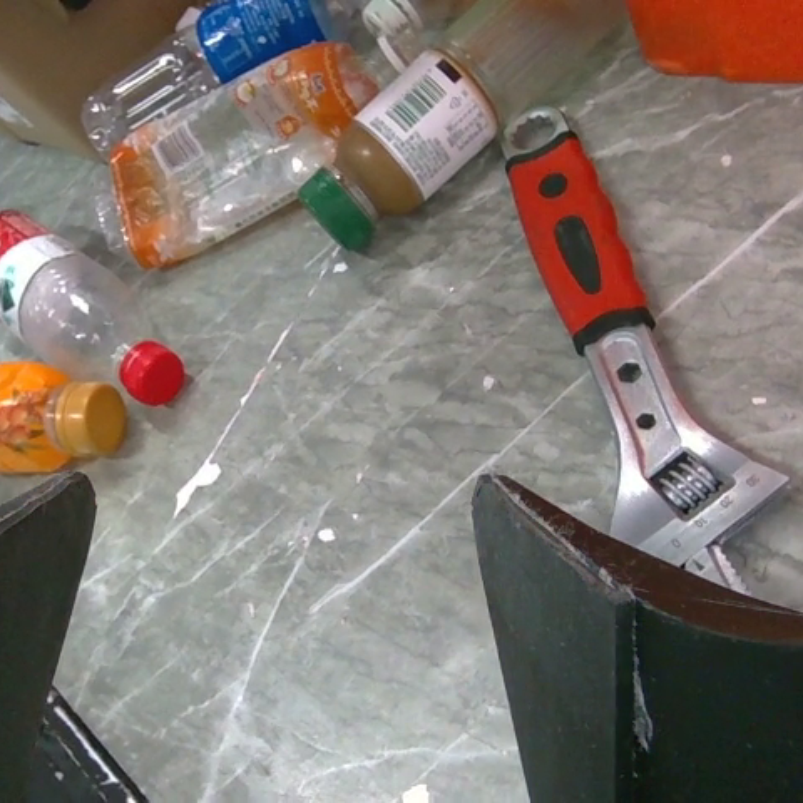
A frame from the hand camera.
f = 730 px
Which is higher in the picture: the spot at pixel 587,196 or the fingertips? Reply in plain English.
The spot at pixel 587,196 is higher in the picture.
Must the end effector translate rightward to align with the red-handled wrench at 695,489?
Yes
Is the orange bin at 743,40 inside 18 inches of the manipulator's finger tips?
Yes
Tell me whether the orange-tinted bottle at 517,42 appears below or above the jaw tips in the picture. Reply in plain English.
In the picture, the orange-tinted bottle at 517,42 is above the jaw tips.
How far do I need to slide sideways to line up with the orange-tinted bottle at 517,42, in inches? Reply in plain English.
4.0 inches right, roughly.
